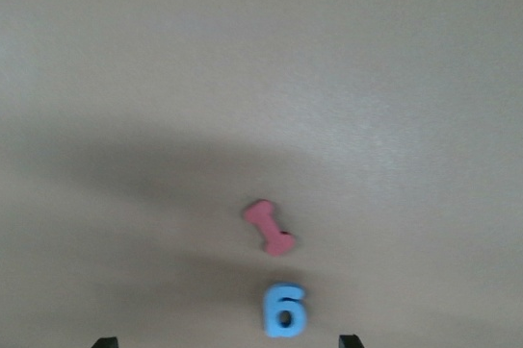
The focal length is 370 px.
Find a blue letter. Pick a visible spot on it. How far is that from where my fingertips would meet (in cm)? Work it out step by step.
Where the fingertips would meet: at (229, 341), depth ~ 16.4 cm
Blue letter: at (285, 312), depth ~ 23.0 cm
Ahead = object depth - fingertip depth = 23.0 - 16.4 = 6.6 cm
Right of the fingertips ~ 3.0 cm
Down from the fingertips ~ 0.6 cm
Distance = sqrt(ahead**2 + right**2 + down**2) = sqrt(6.6**2 + 3.0**2 + 0.6**2) = 7.3 cm
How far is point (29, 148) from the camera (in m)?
0.22
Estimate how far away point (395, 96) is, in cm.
21.2
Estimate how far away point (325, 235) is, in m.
0.22
